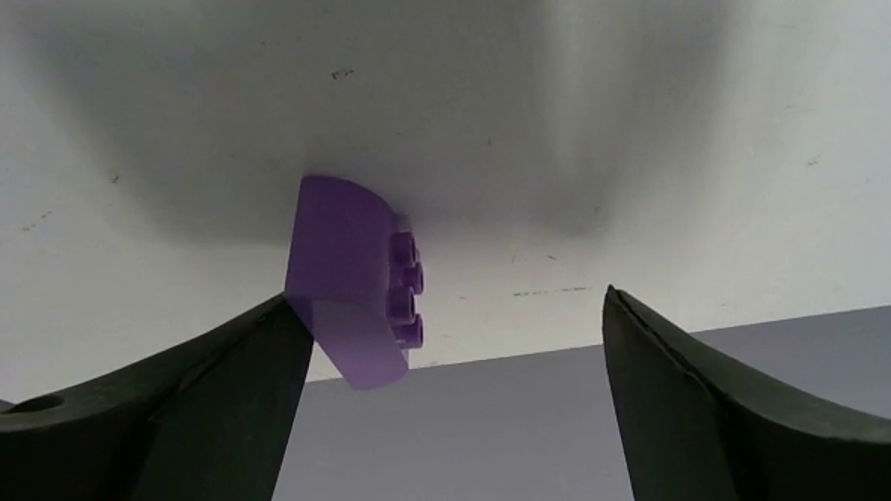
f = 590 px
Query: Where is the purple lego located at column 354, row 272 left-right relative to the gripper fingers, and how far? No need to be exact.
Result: The side offset from the fingertips to the purple lego located at column 354, row 272 works out to 2 cm to the left.
